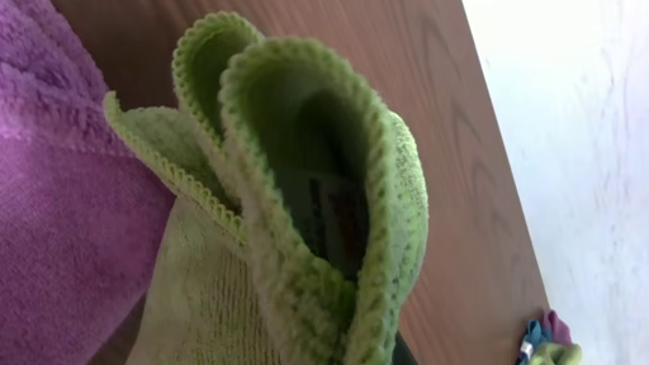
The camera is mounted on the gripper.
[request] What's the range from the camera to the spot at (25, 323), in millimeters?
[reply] Approximately 150 mm.
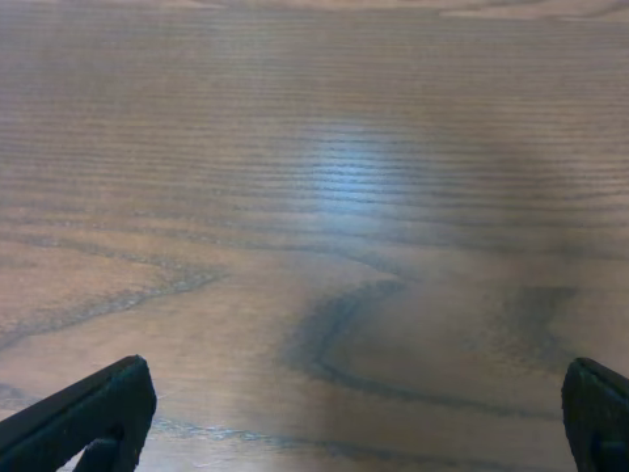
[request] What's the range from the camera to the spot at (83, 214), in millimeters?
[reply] Approximately 212 mm.
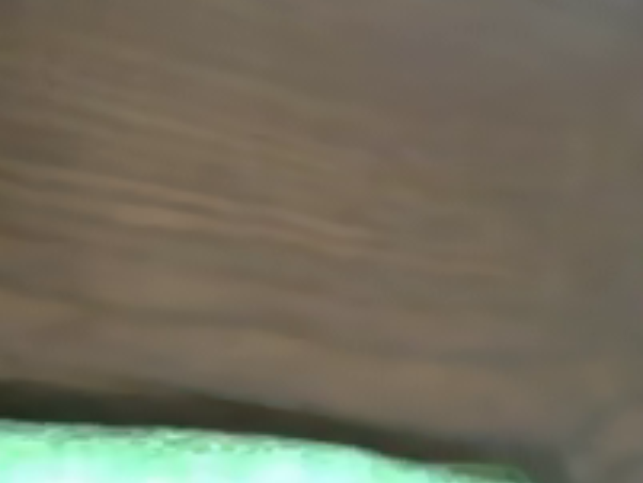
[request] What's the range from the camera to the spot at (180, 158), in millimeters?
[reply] Approximately 300 mm.
